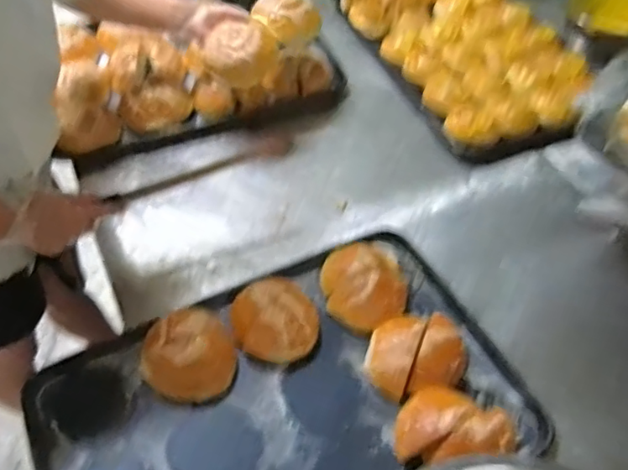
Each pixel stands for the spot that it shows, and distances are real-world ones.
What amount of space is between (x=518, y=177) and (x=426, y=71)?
29.0 centimetres

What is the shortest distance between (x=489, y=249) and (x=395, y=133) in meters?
0.30

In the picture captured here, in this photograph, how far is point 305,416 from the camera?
765 mm

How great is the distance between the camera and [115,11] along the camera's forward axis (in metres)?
0.98

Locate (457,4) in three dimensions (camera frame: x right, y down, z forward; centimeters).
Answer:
(32.7, -52.3, 129.8)

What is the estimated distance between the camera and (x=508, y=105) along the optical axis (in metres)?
1.09

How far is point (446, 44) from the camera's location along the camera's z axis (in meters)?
1.19

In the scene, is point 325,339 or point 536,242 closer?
point 325,339

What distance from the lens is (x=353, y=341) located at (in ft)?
2.75

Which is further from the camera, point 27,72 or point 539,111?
point 539,111

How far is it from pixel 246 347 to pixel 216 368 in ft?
0.17

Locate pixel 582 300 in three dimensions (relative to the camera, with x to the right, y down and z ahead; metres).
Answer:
(0.428, 0.105, 0.913)

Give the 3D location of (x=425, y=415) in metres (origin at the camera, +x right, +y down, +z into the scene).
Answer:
(0.139, 0.226, 0.717)

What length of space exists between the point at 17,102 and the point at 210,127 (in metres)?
0.41

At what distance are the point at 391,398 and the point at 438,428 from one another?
9.3cm

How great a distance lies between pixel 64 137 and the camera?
1.01 m

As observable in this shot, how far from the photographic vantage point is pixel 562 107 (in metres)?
1.08

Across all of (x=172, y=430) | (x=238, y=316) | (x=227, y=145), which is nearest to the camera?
(x=172, y=430)

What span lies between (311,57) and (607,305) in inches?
27.45

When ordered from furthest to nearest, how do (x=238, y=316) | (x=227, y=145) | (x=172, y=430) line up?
1. (x=227, y=145)
2. (x=238, y=316)
3. (x=172, y=430)

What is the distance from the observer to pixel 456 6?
1.29 metres

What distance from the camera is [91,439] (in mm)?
732

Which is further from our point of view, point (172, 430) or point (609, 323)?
point (609, 323)
